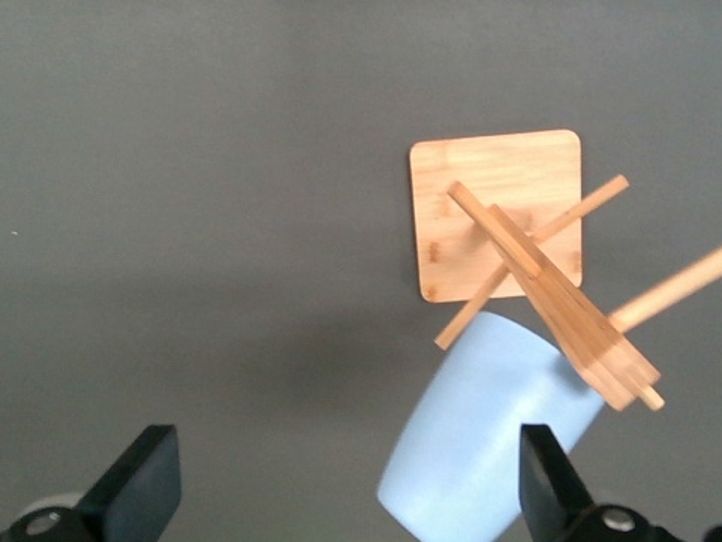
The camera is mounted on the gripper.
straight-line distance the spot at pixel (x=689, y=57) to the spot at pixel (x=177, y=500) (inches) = 22.7
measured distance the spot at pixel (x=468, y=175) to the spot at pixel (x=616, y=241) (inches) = 6.6
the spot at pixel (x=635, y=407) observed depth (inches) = 24.5
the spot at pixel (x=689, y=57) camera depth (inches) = 20.6
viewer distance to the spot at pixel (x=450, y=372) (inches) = 11.6
